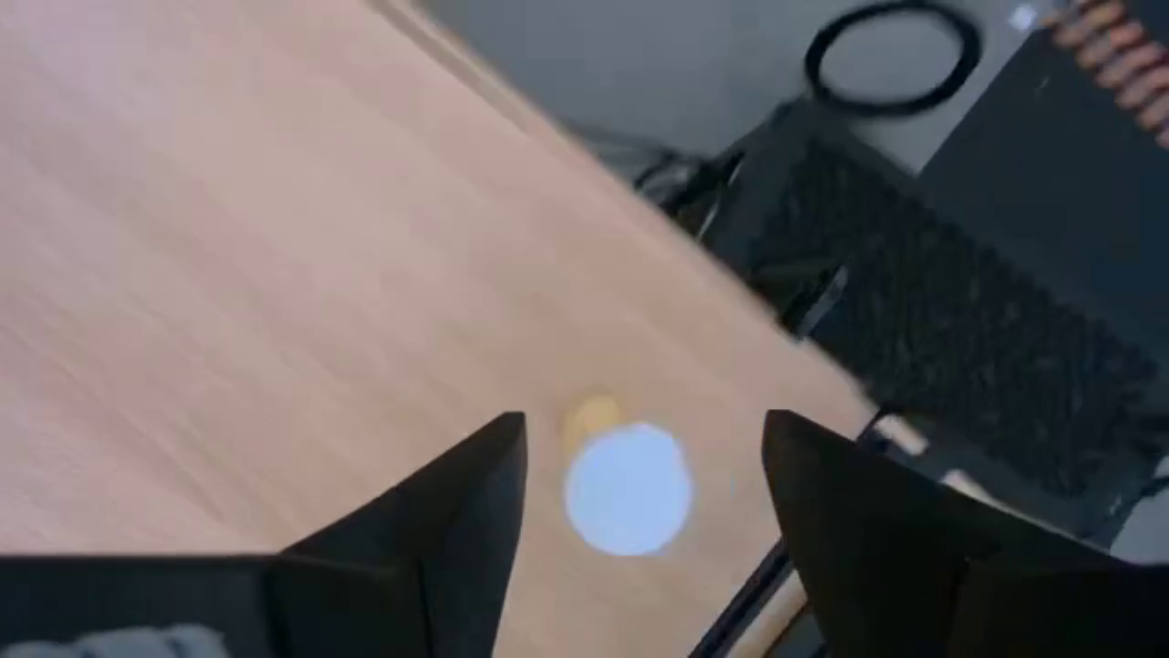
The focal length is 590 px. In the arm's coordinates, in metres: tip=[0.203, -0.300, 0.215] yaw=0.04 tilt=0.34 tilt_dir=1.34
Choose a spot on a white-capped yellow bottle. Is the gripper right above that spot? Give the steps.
White-capped yellow bottle: at (627, 485)
Going straight down, the gripper lands at: (629, 416)
Error right in the picture ≈ -0.001 m
Error up in the picture ≈ -0.014 m
Picture right, in the arm's axes = (cos(yaw), sin(yaw)) = (cos(0.04), sin(0.04)) = (0.999, 0.040)
Picture up, in the arm's axes = (-sin(yaw), cos(yaw)) = (-0.040, 0.999)
Move = error right × picture right + error up × picture up = -0.001 × (0.999, 0.040) + (-0.014) × (-0.040, 0.999) = (0.000, -0.014) m
Goal = tip + move = (0.203, -0.300) + (0.000, -0.014) = (0.203, -0.314) m
Distance to move = √(0.000² + (-0.014)²) = 0.014 m
Lined up (within 0.02 m)? 0.014 < 0.02, so yes
